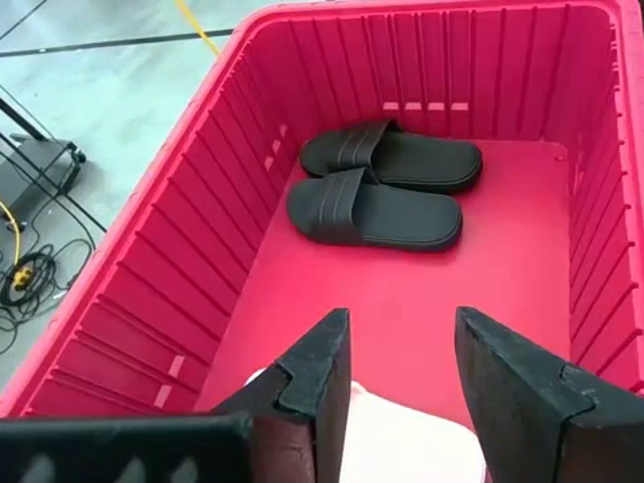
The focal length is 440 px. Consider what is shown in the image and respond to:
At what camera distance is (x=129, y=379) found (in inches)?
16.54

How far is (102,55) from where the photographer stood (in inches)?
136.75

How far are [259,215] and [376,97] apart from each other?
0.759 ft

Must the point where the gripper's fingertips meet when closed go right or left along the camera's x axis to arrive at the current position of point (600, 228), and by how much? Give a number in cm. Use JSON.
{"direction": "right", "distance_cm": 21.8}

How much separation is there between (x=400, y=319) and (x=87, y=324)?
30.9 centimetres

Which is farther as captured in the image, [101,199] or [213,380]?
[101,199]

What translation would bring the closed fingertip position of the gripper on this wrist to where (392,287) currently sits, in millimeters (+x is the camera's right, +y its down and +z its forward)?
(66, 36, 414)

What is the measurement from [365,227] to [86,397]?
338 millimetres

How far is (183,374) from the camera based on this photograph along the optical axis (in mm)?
486

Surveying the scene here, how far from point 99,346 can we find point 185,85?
2759 millimetres

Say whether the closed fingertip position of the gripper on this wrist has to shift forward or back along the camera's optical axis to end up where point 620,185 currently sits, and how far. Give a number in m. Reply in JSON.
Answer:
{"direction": "forward", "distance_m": 0.197}

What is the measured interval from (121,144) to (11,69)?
6.387ft

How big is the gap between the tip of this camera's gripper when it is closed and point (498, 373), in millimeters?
34

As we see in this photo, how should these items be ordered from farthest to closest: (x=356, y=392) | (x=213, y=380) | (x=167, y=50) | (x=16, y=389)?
(x=167, y=50)
(x=213, y=380)
(x=356, y=392)
(x=16, y=389)

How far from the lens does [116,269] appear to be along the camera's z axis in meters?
0.391

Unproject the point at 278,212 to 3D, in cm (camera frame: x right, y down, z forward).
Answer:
(-6.1, -4.2, 64.2)

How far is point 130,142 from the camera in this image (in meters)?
2.660

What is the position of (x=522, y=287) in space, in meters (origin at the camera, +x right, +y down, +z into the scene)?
(0.227, 0.052, 0.470)

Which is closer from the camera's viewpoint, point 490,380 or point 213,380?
point 490,380

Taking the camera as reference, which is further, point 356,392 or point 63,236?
point 63,236

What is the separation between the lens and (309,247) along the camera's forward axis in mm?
592

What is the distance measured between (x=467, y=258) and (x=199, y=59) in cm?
292.4

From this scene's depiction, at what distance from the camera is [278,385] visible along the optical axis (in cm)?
6.6

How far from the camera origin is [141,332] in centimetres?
42.8

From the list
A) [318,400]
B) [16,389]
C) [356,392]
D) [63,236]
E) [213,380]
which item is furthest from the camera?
[63,236]

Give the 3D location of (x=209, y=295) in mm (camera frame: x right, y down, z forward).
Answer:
(-128, 63, 517)

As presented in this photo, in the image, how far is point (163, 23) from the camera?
3.465 m
